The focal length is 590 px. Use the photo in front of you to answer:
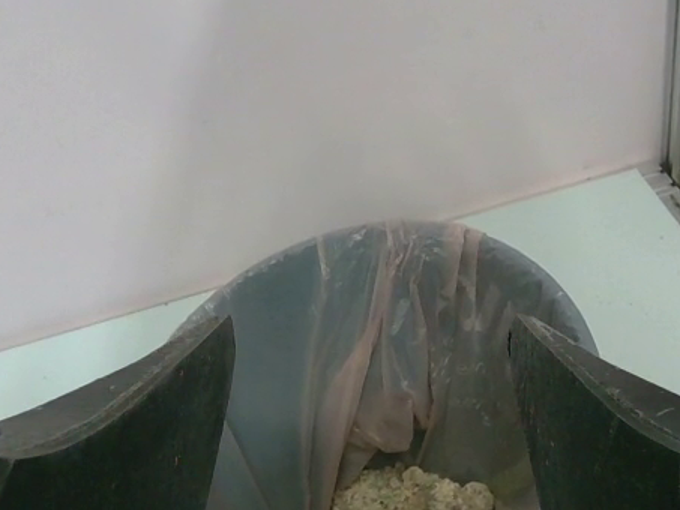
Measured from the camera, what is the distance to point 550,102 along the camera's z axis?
668mm

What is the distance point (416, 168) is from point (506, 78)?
14.7 centimetres

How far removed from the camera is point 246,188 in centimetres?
72.2

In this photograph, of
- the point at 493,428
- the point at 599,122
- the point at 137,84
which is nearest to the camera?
the point at 493,428

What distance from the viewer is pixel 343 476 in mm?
448

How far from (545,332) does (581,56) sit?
1.978 feet

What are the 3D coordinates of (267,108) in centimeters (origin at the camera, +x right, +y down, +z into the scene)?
(-7.9, -16.1, 65.6)

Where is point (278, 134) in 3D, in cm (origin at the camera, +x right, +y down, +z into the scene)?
(-6.9, -13.7, 67.7)

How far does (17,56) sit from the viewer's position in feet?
1.994

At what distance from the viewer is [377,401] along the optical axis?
15.24 inches

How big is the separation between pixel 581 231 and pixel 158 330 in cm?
55.0

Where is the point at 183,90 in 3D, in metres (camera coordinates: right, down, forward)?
(-0.166, -0.175, 0.640)

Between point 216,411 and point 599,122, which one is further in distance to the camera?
point 599,122

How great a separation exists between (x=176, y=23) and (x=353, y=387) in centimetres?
41.8

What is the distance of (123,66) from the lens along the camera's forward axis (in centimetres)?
62.0

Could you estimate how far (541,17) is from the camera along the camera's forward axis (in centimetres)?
60.6

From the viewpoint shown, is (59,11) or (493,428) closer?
(493,428)

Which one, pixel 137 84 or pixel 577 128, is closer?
pixel 137 84

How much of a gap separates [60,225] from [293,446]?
487mm

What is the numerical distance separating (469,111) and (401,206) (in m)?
0.147

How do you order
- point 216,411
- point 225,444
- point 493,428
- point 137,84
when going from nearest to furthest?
1. point 216,411
2. point 225,444
3. point 493,428
4. point 137,84

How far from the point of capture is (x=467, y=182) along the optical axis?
2.398 feet

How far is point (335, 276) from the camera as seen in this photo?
0.361 meters
